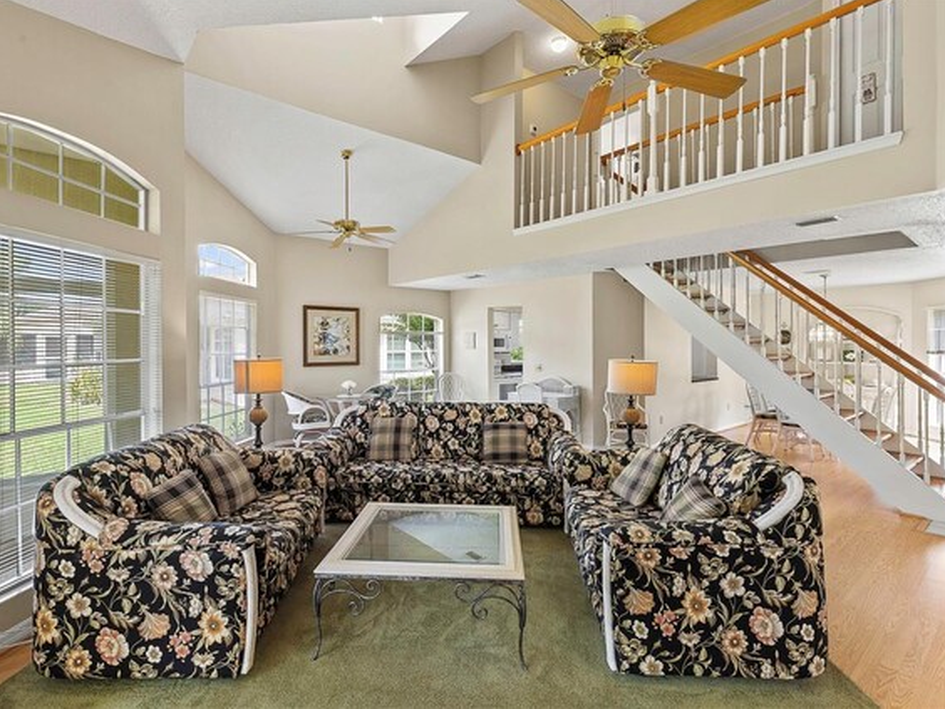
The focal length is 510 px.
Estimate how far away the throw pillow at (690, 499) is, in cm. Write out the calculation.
Edges: (663, 510), (726, 510)
True size ≈ 30.9 cm
Apparent size = 726 - 663 = 63 px
Depth = focal length * true size / apparent size = 510 * 30.9 / 63 = 250.1 cm
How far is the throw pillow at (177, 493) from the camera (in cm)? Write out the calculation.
Edges: (153, 517), (206, 491)
True size ≈ 29.8 cm
Apparent size = sqrt((206 - 153)^2 + (517 - 491)^2) = 59 px
Depth = focal length * true size / apparent size = 510 * 29.8 / 59 = 257.6 cm
